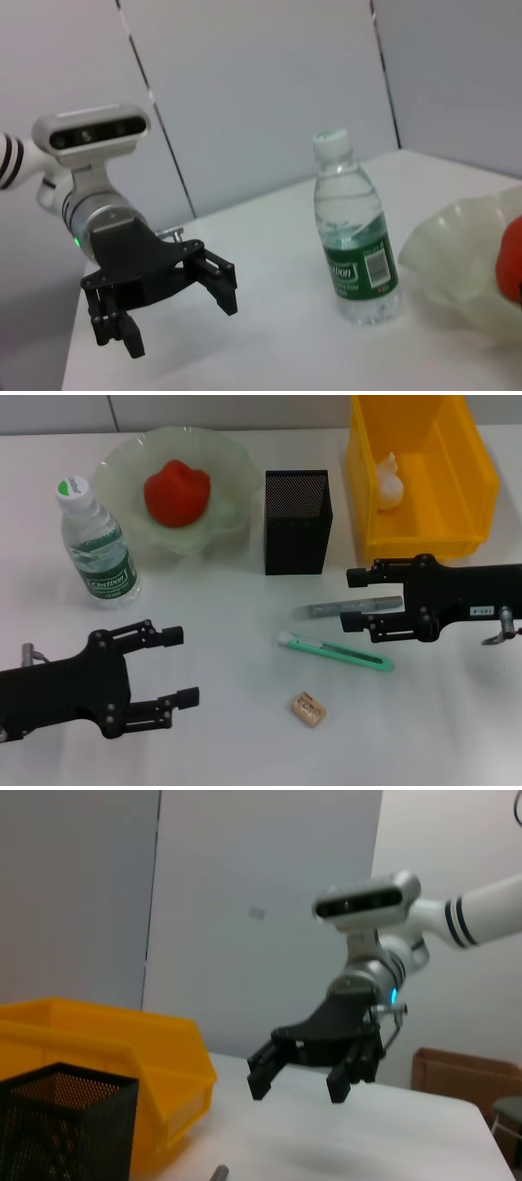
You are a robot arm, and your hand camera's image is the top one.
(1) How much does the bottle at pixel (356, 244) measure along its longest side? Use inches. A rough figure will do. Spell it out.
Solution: Seven inches.
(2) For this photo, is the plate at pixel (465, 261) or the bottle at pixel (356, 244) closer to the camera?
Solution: The bottle.
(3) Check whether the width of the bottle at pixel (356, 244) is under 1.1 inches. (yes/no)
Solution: No.
